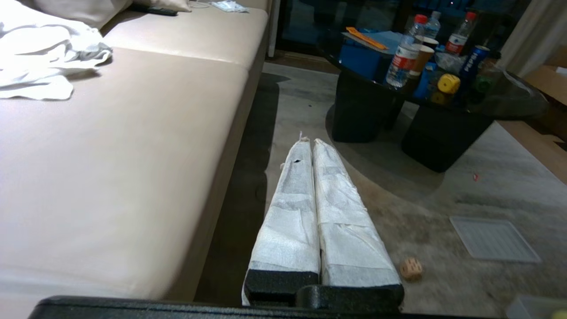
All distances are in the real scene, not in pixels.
The direct distance between the spot at pixel (467,30) and the spot at pixel (399,178) works out to 66 cm.
Along the optical axis, the rug located at (443,200) lies beyond the tan die located at (411,268) by 34 cm.
From the spot at pixel (216,260) to the rug located at (443,200) it is 96 cm.
The estimated depth of the spot at pixel (216,260) from the camera is 84 cm.
The tan die located at (411,268) and the spot at pixel (419,103) are 51 cm apart.
From where the picture was taken, the spot at pixel (87,130) is about 52 cm away.
Measured from the camera, the spot at pixel (419,103) is 91 cm away.
From where the picture was taken, the spot at pixel (161,283) is about 35 cm away.
